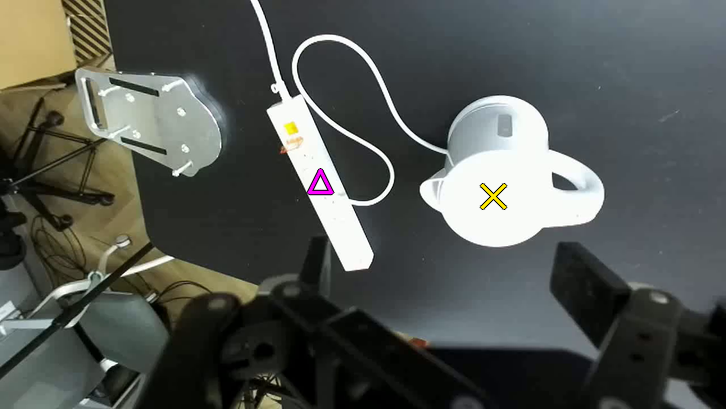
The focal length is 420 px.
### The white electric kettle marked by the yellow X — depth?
roughly 18 in

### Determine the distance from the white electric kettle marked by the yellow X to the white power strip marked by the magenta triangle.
roughly 13 in

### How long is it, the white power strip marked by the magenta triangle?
roughly 13 in

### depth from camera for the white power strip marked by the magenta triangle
roughly 27 in

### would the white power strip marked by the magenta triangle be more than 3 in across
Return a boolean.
false

